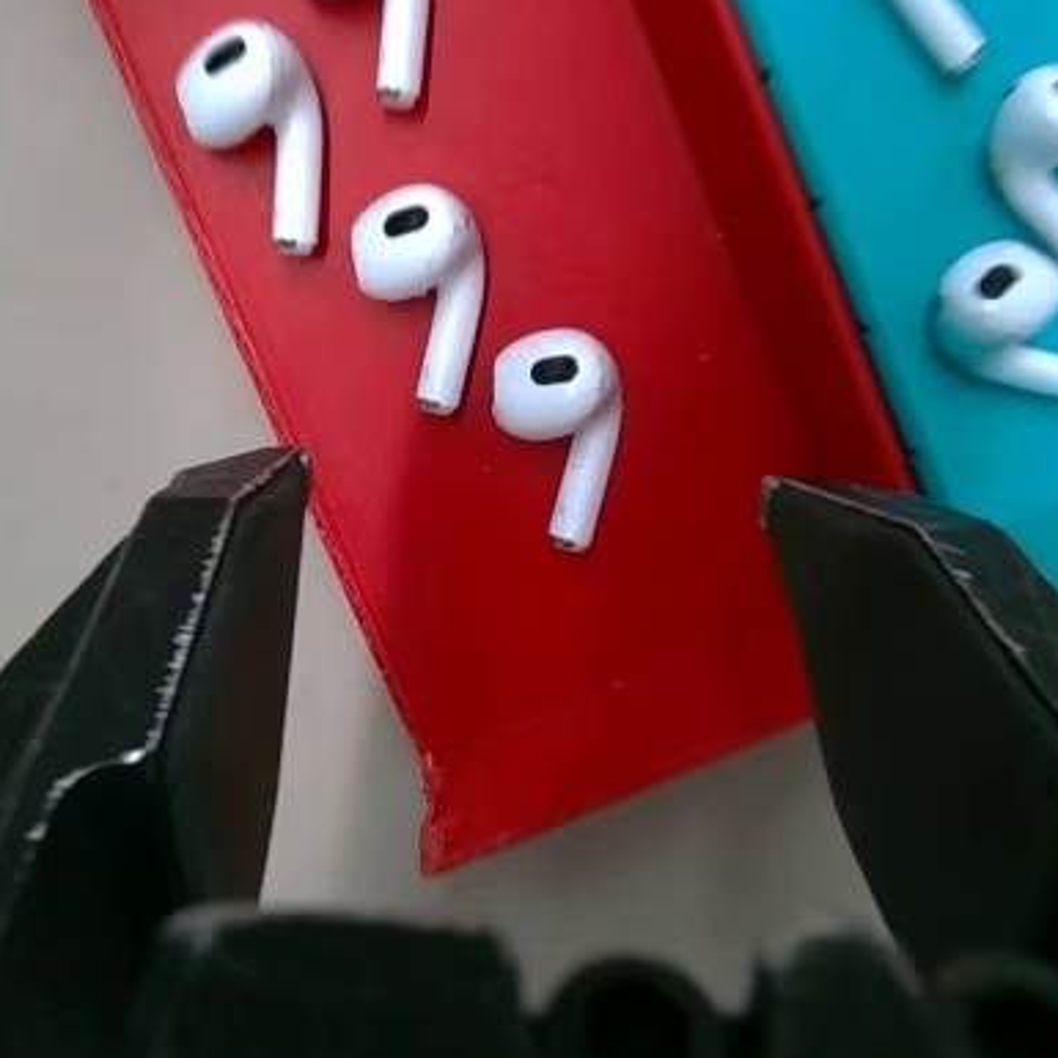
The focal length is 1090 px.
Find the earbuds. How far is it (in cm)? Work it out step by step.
Position in the image: (424, 267)
Edges: (388, 197), (469, 359)
Apparent span = sqrt((469 - 388)**2 + (359 - 197)**2) = 181 px
Actual span ~ 2.5 cm
Depth = focal length * actual span / apparent span = 1090 * 2.5 / 181 = 15.1 cm
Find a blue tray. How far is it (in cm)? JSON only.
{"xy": [910, 144], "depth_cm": 15.3}
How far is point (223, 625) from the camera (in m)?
0.069
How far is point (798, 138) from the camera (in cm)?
15.3
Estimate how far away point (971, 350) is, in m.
0.150
